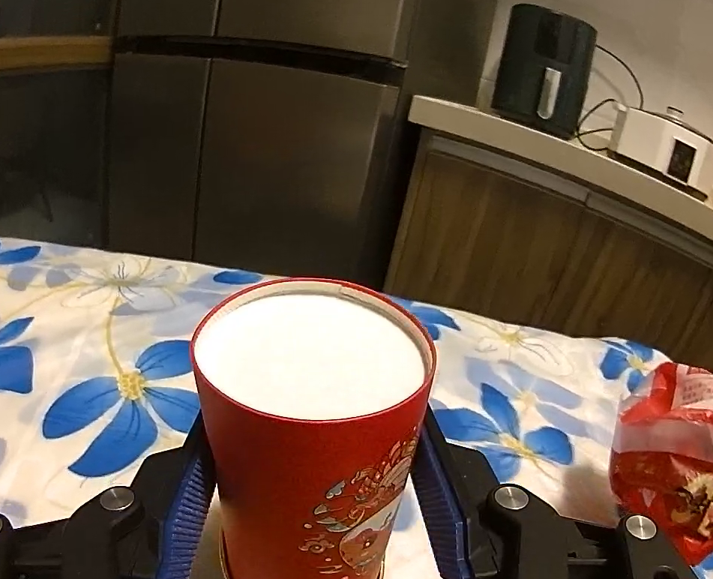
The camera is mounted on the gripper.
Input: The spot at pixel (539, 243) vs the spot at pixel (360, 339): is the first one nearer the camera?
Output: No
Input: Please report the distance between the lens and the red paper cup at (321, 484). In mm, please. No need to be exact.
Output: ~78 millimeters
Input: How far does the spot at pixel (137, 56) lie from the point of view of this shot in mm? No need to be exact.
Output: ~832 millimeters
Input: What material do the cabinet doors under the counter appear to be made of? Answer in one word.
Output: Wood
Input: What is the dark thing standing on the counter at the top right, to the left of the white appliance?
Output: It is a dark kitchen appliance with a light-coloured handle that looks like an air fryer.
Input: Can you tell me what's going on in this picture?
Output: A gripper is around a decorated container on a table with a floral cover, with kitchen furnishings in the background.
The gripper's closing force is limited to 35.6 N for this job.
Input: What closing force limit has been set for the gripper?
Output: 35.6 N
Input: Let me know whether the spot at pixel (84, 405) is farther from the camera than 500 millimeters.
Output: No
